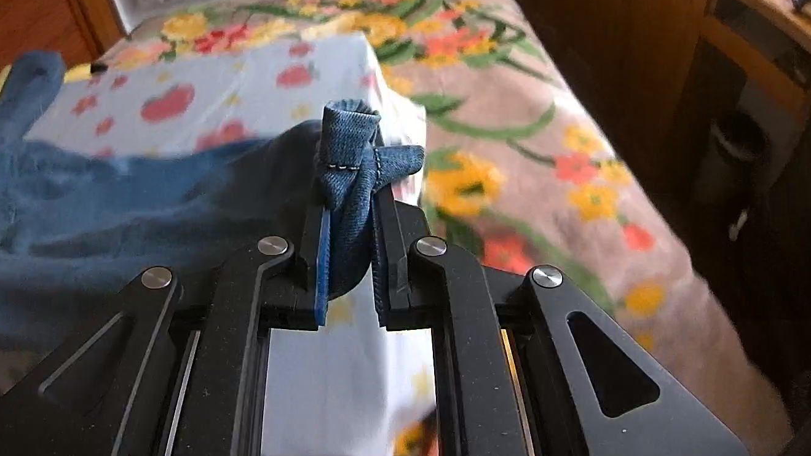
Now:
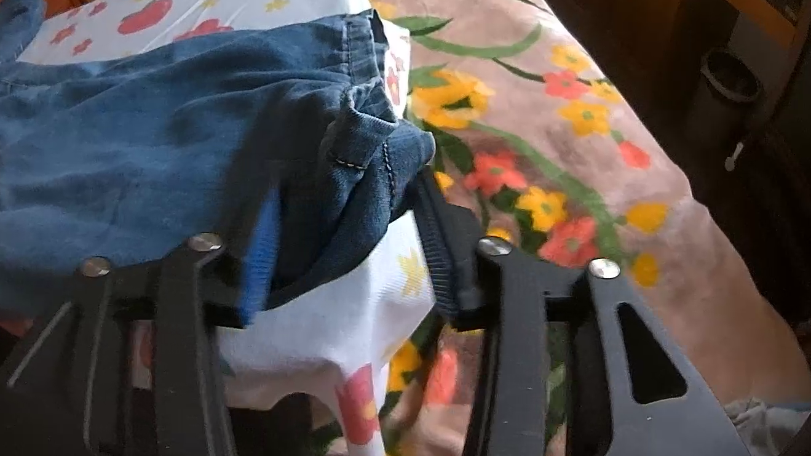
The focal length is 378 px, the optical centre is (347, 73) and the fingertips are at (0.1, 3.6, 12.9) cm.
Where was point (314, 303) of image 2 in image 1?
[341, 414]
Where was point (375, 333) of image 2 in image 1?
[389, 435]
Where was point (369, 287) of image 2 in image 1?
[386, 399]
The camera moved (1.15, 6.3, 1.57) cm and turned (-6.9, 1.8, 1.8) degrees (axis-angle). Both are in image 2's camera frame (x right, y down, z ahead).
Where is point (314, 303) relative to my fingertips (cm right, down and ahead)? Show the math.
Same point in image 1: (341, 414)
Lens distortion: too large to triangulate
Depth by eye ≈ 14.3 cm
Right of the camera ≈ -1.4 cm
Down from the camera ≈ 10.1 cm
From the fingertips = (right, down, depth) - fingertips = (-1.4, 10.1, 14.3) - (0.1, 3.6, 12.9) = (-1.5, 6.5, 1.4) cm
Between the fingers? no
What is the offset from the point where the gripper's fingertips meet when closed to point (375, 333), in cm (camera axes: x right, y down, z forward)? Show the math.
Same point in image 1: (389, 435)
Lens distortion: too large to triangulate
Depth by eye ≈ 14.5 cm
Right of the camera ≈ 1.3 cm
Down from the camera ≈ 12.0 cm
From the fingertips = (right, down, depth) - fingertips = (1.3, 12.0, 14.5) - (0.1, 3.6, 12.9) = (1.2, 8.4, 1.6) cm
Between the fingers? no
